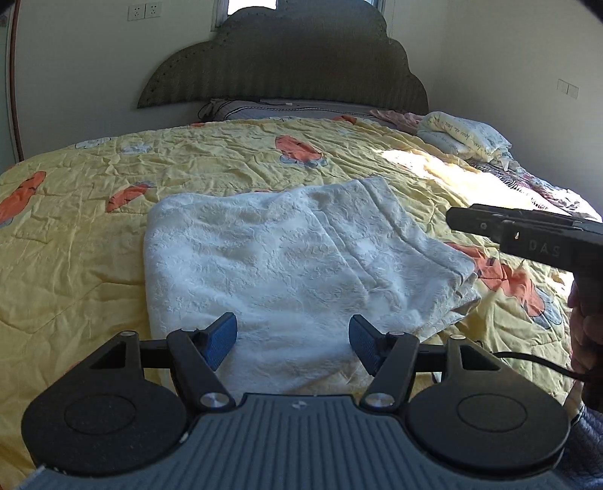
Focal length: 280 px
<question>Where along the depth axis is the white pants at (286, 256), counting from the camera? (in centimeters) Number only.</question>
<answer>24.3</answer>
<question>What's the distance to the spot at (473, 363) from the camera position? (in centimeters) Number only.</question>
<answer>7.3</answer>
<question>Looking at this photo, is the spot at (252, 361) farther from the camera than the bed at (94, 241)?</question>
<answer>no</answer>
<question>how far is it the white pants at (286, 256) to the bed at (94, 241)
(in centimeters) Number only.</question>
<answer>22.7</answer>
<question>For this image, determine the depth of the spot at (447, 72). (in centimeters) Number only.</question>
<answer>172.4</answer>
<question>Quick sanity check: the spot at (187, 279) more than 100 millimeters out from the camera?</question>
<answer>yes</answer>
